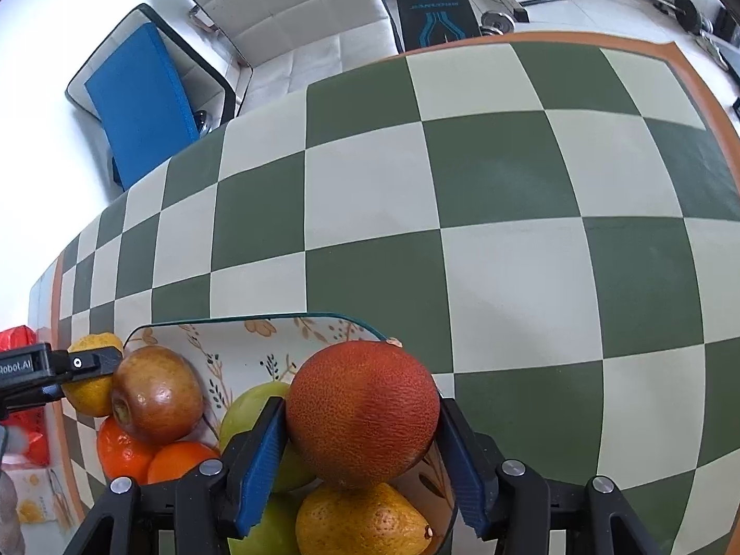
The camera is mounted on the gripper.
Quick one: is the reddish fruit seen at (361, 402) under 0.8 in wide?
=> no
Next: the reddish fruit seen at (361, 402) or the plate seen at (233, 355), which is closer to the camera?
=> reddish fruit
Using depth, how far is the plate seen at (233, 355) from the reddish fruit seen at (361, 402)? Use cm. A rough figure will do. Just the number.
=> 12
